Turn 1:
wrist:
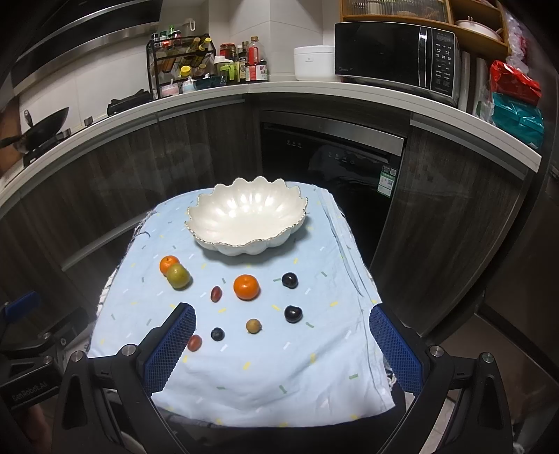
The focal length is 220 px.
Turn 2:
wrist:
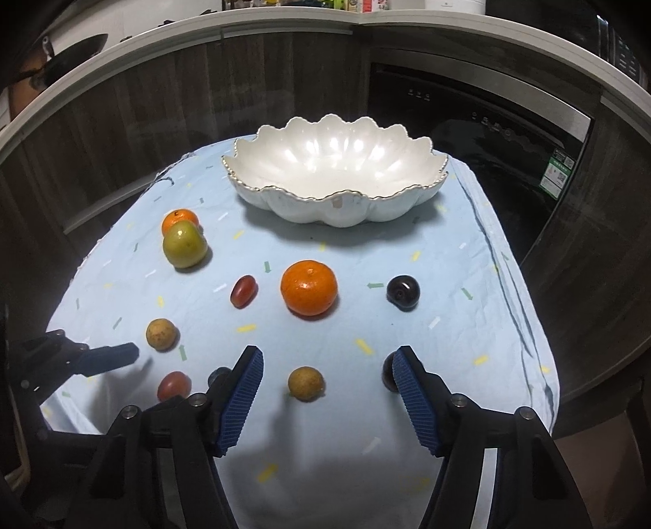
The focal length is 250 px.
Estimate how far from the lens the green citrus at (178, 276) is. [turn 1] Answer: 369 millimetres
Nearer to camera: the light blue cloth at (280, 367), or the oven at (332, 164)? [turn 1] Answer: the light blue cloth
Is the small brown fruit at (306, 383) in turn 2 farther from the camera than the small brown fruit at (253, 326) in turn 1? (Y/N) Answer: N
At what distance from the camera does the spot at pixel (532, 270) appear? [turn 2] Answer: 385 millimetres
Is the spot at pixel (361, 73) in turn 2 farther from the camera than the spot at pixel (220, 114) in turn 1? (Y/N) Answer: N
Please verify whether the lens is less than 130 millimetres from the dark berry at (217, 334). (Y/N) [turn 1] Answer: N
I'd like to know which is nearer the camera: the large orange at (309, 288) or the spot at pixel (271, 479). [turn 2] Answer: the spot at pixel (271, 479)
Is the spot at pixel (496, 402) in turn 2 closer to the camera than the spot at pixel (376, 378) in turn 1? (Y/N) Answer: Y
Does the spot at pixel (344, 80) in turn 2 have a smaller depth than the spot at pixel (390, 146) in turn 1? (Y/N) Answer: N
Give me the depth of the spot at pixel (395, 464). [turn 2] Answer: 116 millimetres
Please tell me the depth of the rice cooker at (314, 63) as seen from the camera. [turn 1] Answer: 671 millimetres
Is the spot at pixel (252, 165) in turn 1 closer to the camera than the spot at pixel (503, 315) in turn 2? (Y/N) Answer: N
